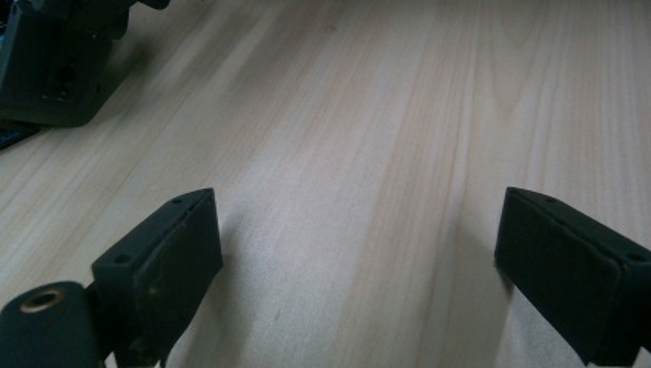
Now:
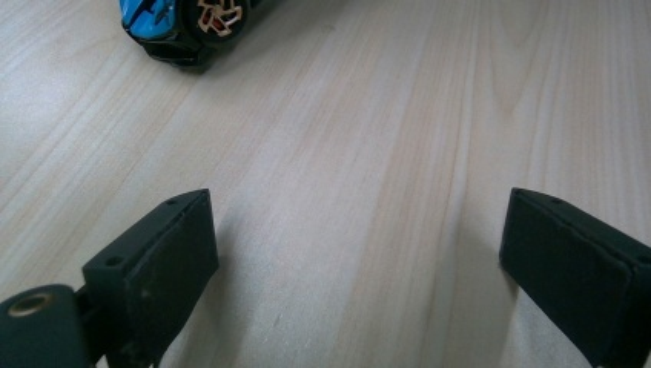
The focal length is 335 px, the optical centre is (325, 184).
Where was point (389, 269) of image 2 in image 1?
[388, 265]
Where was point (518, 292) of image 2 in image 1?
[513, 289]
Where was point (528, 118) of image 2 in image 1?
[528, 118]
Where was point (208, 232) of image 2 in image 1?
[212, 231]
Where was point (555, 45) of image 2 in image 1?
[554, 46]
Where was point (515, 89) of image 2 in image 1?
[514, 89]
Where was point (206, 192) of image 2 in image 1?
[211, 191]
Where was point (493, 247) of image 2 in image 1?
[490, 245]
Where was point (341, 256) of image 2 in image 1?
[341, 253]
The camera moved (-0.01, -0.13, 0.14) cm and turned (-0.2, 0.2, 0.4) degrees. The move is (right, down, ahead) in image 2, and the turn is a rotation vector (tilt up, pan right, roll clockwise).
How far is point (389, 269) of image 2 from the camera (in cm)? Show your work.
In image 1: (388, 265)
Lens distortion: small
Without the rotation = (388, 265) rotated by (0.2, -0.2, -0.4) degrees = (387, 263)
Shift in y = 263 − 269 = -6 px, too small to triangulate
Depth ≈ 10.0 cm
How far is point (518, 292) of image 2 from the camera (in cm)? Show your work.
In image 1: (513, 289)
Lens distortion: small
Without the rotation = (513, 289) rotated by (0.2, -0.2, -0.4) degrees = (512, 286)
Shift in x = 512 − 518 = -6 px, too small to triangulate
Depth ≈ 9.7 cm
